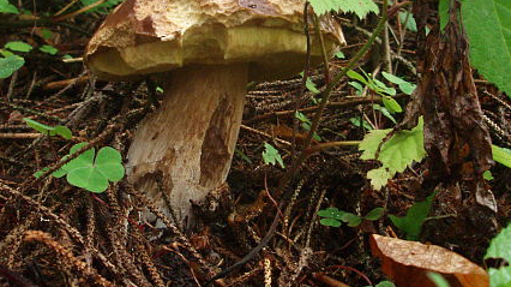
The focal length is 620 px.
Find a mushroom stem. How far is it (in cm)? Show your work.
Pixel: (188, 137)
Edge pixels: (157, 204), (224, 65)
Size in pixels = sqrt((224 - 157)^2 + (204 - 65)^2) = 154 px
Actual size ≈ 8.1 cm
Distance = focal length * actual size / size in pixels = 620 * 8.1 / 154 = 32.6 cm
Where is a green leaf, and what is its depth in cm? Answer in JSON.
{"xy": [504, 30], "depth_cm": 23.3}
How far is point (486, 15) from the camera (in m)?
0.235
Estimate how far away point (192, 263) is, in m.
0.271
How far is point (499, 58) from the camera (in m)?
0.232
